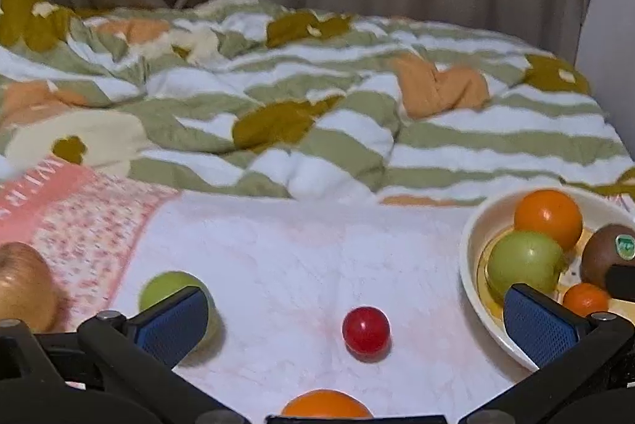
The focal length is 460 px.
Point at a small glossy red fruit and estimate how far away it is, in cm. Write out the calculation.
Pixel: (365, 331)
Opposite edges: (342, 337), (391, 331)
Apparent span = sqrt((391 - 342)^2 + (337 - 331)^2) = 49 px
Physical span ≈ 3.2 cm
Distance = focal length * physical span / apparent span = 460 * 3.2 / 49 = 30.0 cm
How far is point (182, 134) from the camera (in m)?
0.763
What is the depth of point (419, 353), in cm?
29.5
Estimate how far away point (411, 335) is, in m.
0.307
